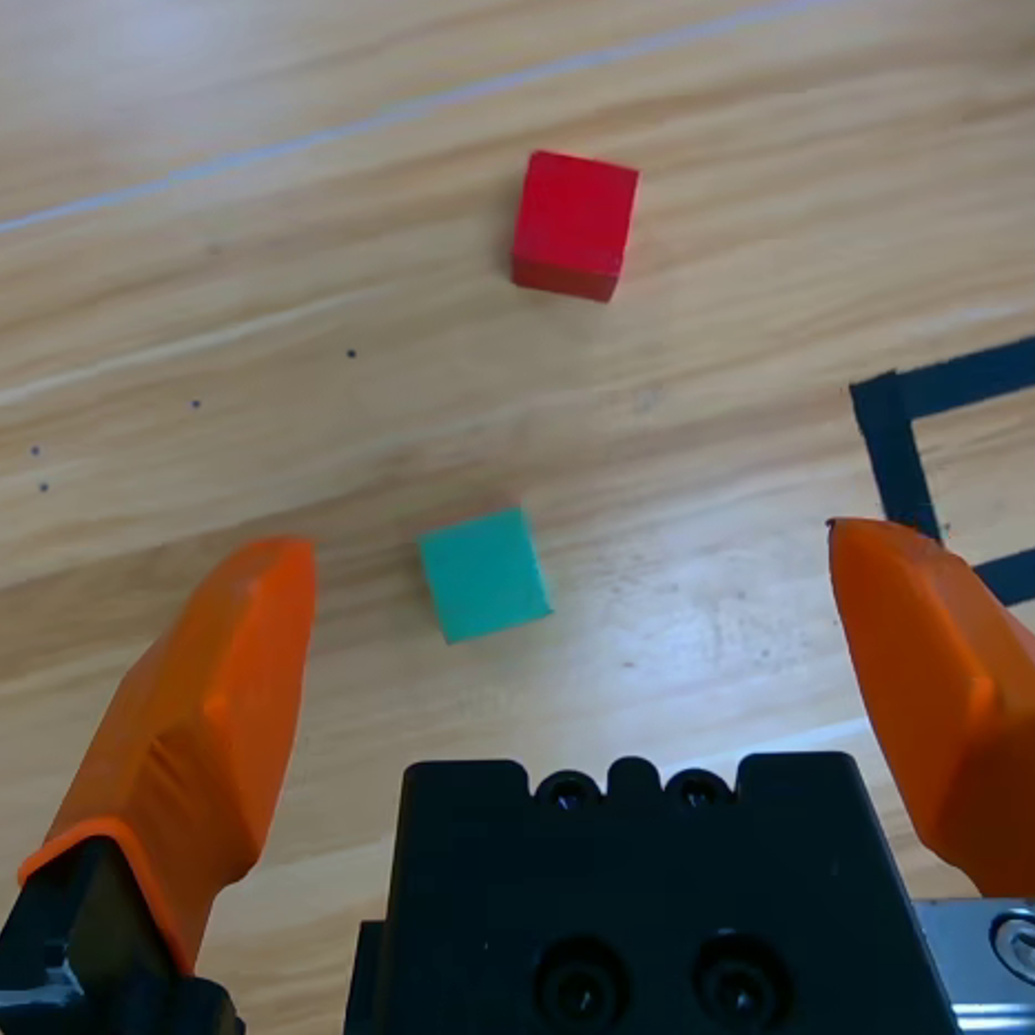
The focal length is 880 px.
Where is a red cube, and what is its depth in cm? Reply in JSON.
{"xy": [572, 222], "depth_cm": 30.9}
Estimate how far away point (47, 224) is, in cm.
35.5
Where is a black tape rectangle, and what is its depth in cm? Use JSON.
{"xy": [982, 373], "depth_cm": 34.6}
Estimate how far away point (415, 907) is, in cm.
6.8
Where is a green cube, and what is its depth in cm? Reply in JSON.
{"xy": [484, 572], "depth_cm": 31.1}
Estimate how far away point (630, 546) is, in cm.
35.1
